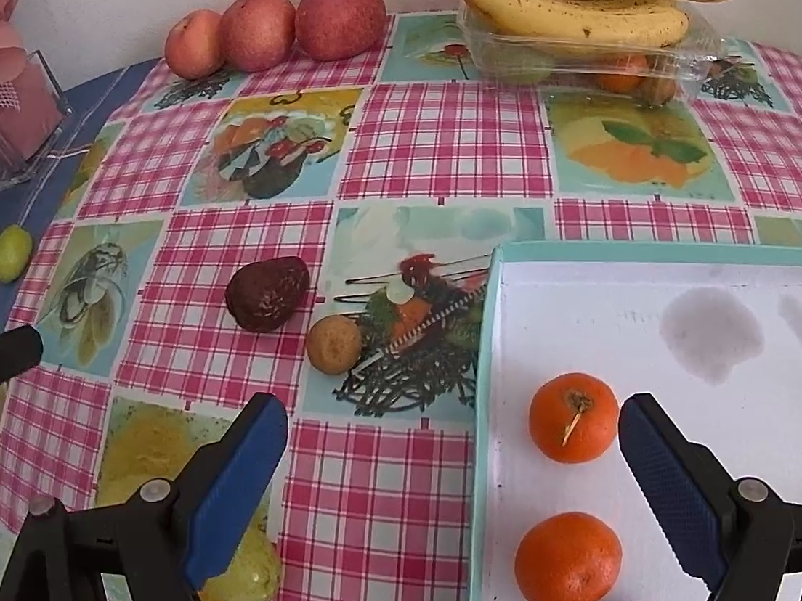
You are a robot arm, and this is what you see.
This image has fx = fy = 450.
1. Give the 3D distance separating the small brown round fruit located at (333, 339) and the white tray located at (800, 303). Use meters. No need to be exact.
My estimate is 0.25 meters.
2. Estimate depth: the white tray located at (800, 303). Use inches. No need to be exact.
Around 8 inches.
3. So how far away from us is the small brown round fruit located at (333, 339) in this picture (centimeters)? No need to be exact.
Roughly 19 centimeters.
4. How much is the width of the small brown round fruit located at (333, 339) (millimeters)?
25 millimeters wide.
